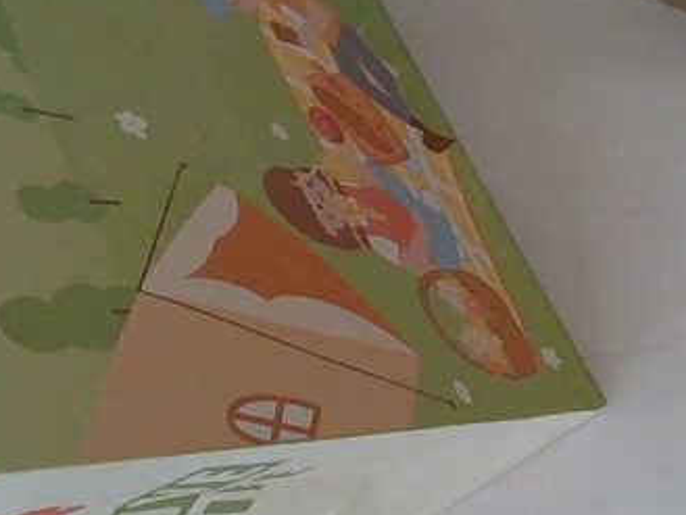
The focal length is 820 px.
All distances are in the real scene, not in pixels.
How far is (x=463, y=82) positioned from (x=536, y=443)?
135mm

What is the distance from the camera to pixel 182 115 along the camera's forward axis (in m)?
0.213

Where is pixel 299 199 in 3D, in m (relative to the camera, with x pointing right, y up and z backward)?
(-0.011, 0.015, -0.222)

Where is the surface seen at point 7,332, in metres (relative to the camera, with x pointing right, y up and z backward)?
(-0.058, -0.013, -0.146)

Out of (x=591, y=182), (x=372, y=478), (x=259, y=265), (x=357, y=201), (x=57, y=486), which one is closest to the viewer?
(x=57, y=486)

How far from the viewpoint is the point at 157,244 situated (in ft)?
0.591

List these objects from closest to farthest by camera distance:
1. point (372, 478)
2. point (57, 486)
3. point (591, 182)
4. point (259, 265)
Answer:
point (57, 486) < point (259, 265) < point (372, 478) < point (591, 182)

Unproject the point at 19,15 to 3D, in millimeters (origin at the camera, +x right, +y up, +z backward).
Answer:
(-74, 55, -199)

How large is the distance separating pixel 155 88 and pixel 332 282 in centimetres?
6.6

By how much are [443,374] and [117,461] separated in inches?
3.80

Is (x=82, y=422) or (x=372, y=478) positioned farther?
(x=372, y=478)

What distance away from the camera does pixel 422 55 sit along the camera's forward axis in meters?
0.322

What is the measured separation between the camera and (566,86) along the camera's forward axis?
276 millimetres

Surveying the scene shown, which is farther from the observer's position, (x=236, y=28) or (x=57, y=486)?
(x=236, y=28)

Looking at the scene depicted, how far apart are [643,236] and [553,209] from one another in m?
0.034

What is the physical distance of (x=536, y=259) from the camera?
277mm

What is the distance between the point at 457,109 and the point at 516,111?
0.086 ft

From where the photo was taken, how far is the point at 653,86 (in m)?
0.253

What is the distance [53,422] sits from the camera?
0.139 meters

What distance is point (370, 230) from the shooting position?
234 millimetres

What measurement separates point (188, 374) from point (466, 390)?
0.082 meters

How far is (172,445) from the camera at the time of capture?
151 millimetres

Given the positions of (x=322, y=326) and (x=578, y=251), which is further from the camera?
(x=578, y=251)
